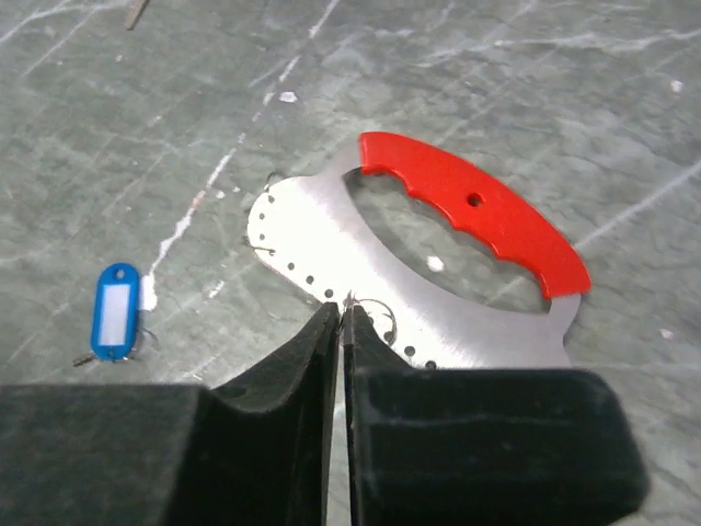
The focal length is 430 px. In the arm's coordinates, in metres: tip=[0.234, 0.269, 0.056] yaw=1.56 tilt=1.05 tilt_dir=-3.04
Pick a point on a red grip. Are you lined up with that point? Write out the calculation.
Red grip: pixel (480, 207)
Spot straight below the gripper: (371, 313)
Gap right in the picture ≈ 0.050 m
Gap up in the picture ≈ 0.047 m
Picture right, in the arm's axes = (cos(yaw), sin(yaw)) = (cos(1.56), sin(1.56)) = (0.011, 1.000)
Picture up, in the arm's axes = (-sin(yaw), cos(yaw)) = (-1.000, 0.011)
Move = gap right × picture right + gap up × picture up = 0.050 × (0.011, 1.000) + 0.047 × (-1.000, 0.011) = (-0.046, 0.051) m
Target = tip + move = (0.234, 0.269) + (-0.046, 0.051) = (0.188, 0.320) m
Length of the move = √((-0.046)² + 0.051²) = 0.069 m
Lined up (within 0.02 m)? 0.069 ≥ 0.02, so no
